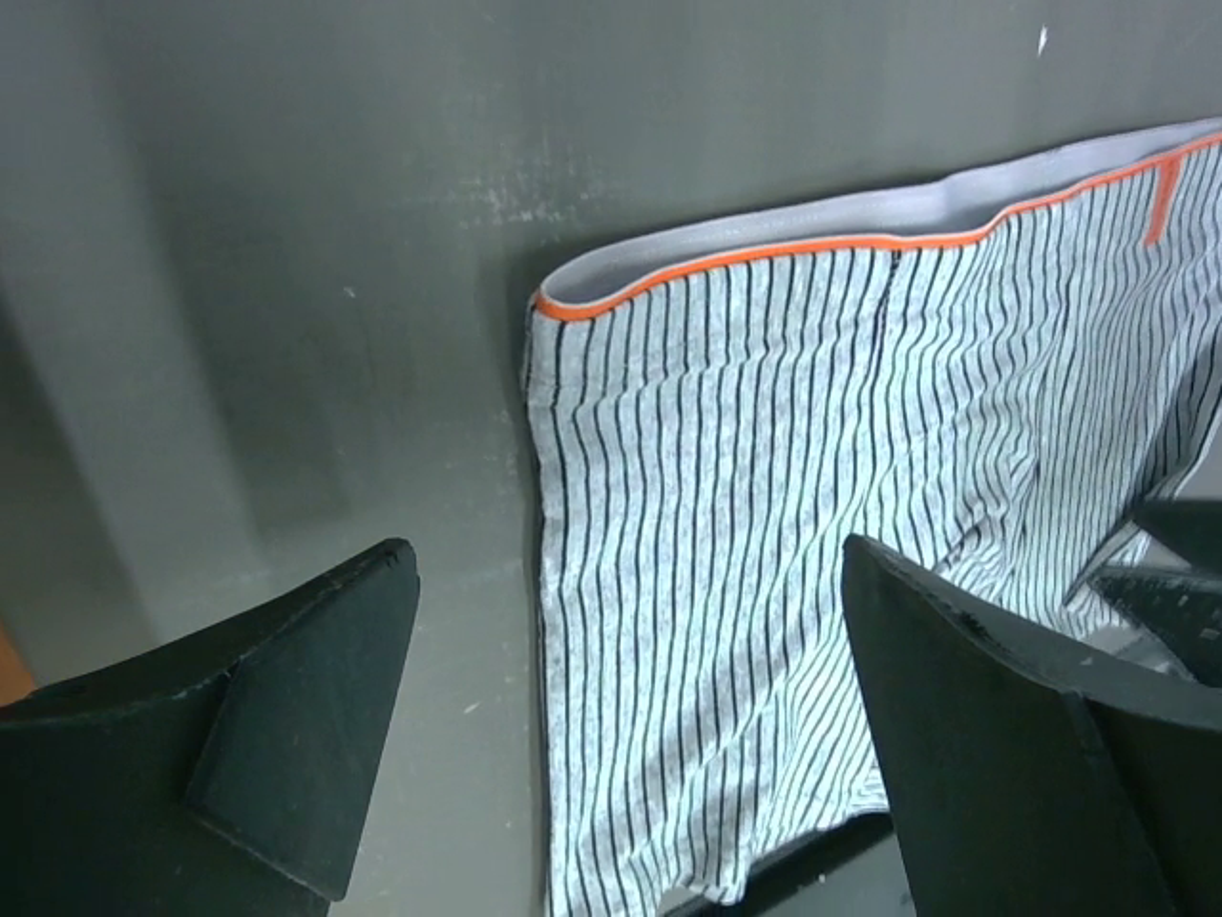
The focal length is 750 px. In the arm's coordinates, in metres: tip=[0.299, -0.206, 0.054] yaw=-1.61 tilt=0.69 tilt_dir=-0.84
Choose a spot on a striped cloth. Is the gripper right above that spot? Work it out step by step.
Striped cloth: at (965, 396)
Going straight down, the gripper lands at: (549, 487)
Gap right in the image ≈ 0.152 m
Gap up in the image ≈ -0.004 m
Image right, in the arm's axes = (cos(yaw), sin(yaw)) = (cos(-1.61), sin(-1.61)) = (-0.039, -0.999)
Image up, in the arm's axes = (-sin(yaw), cos(yaw)) = (0.999, -0.039)
Move = gap right × image right + gap up × image up = 0.152 × (-0.039, -0.999) + (-0.004) × (0.999, -0.039) = (-0.010, -0.152) m
Target = tip + move = (0.299, -0.206) + (-0.010, -0.152) = (0.289, -0.358) m
Distance to move = √((-0.010)² + (-0.152)²) = 0.152 m
Lined up (within 0.02 m)? 0.152 ≥ 0.02, so no
